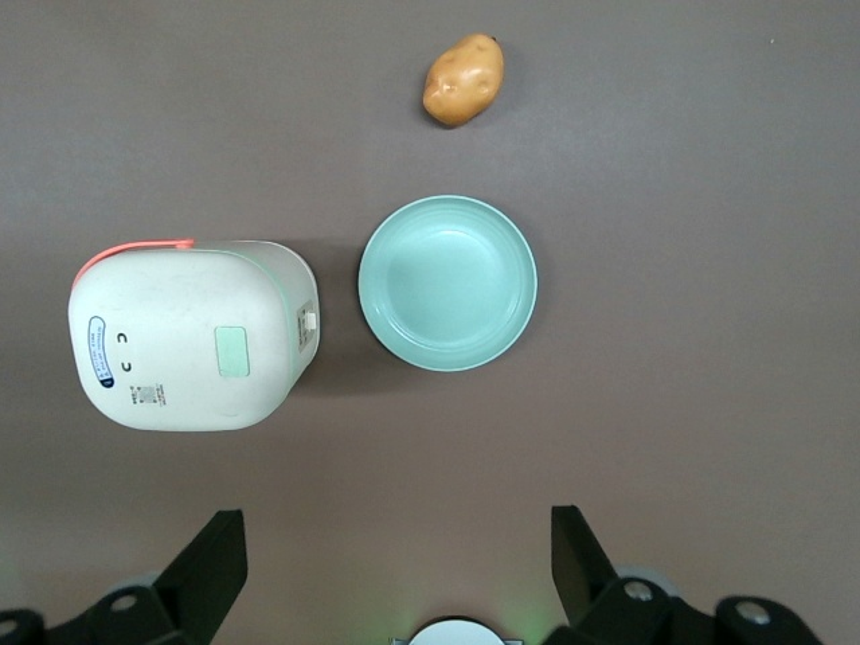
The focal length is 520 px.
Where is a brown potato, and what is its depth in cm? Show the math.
Pixel: (464, 79)
Edges: (431, 113), (499, 46)
Apparent span = √((499 - 431)² + (113 - 46)²) = 95 px
Real span ≈ 9.1 cm
Distance = focal length × real span / apparent span = 520 × 9.1 / 95 = 49.8 cm
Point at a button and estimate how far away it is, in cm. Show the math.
Pixel: (231, 339)
Edges: (230, 327), (234, 376)
Apparent span = √((234 - 230)² + (376 - 327)²) = 49 px
Real span ≈ 4.3 cm
Distance = focal length × real span / apparent span = 520 × 4.3 / 49 = 45.6 cm
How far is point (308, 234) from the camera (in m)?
0.60
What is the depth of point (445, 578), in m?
0.70
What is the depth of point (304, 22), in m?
0.54
